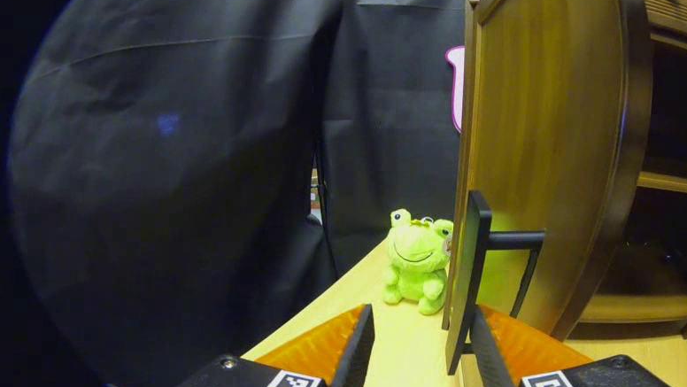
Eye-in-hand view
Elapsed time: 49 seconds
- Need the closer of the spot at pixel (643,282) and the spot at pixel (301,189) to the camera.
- the spot at pixel (643,282)
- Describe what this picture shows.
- A gripper with orange and black fingers is at the dark handle of a wooden door, with a green plush frog sitting on a light surface and black sheeting behind it.
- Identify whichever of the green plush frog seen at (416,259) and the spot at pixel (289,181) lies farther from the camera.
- the spot at pixel (289,181)
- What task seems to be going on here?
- The gripper seems to be opening or closing a wooden cabinet door by its black handle.
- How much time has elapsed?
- 49 seconds
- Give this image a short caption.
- Gripper at a wooden cabinet door
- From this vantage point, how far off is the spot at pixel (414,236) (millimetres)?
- 515 mm
